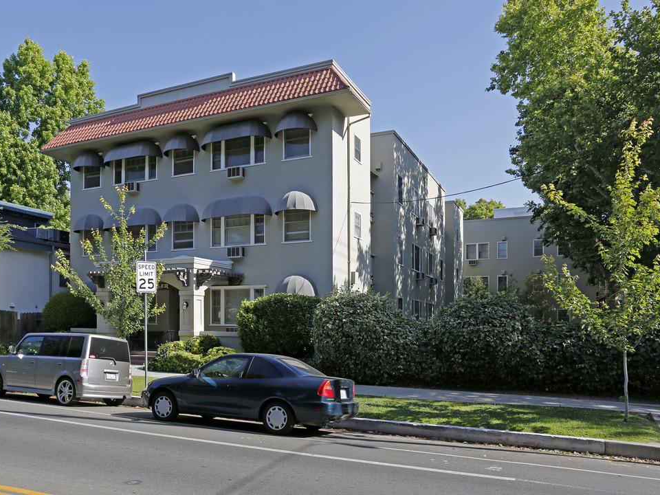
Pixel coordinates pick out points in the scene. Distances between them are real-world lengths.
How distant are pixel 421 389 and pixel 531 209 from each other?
15091mm

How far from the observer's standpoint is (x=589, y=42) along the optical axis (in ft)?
82.3

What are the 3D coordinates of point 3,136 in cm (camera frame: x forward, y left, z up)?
(3515, 2007, 682)

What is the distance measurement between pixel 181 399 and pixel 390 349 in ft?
24.1

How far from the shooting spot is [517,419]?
35.9ft

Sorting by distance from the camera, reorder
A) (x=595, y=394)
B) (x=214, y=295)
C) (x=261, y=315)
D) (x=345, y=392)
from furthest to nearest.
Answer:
(x=214, y=295)
(x=261, y=315)
(x=595, y=394)
(x=345, y=392)

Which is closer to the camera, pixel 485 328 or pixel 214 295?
pixel 485 328

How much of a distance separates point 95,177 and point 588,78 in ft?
72.3

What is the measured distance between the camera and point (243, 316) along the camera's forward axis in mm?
19841

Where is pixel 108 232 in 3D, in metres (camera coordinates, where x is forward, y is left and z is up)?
(25.73, 9.95, 0.70)

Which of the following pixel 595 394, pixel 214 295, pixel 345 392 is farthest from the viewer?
pixel 214 295

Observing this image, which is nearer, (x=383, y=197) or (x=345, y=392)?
(x=345, y=392)

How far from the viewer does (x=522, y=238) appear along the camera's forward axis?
44.1m

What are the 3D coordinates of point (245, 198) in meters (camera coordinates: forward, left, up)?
(22.47, 3.34, 1.94)

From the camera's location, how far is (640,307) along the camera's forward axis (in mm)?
10495

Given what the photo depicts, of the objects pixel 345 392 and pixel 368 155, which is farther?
pixel 368 155

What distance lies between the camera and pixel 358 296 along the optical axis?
17524 millimetres

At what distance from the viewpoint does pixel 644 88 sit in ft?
62.0

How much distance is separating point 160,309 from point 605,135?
1618 centimetres

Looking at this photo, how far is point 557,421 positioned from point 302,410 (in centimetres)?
497

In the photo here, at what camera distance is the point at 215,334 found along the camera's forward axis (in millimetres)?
21744

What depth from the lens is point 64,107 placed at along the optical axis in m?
38.5

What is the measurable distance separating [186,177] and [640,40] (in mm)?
17870
